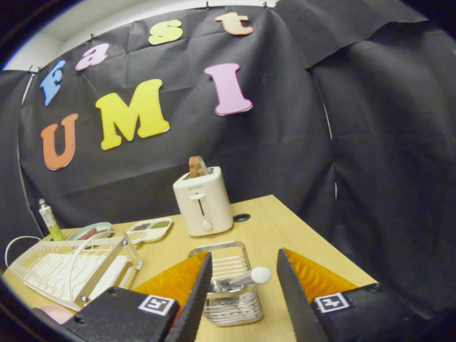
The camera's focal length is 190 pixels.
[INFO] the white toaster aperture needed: 11.8 centimetres
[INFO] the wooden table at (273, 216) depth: 45.9 centimetres
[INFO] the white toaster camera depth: 40.0 centimetres
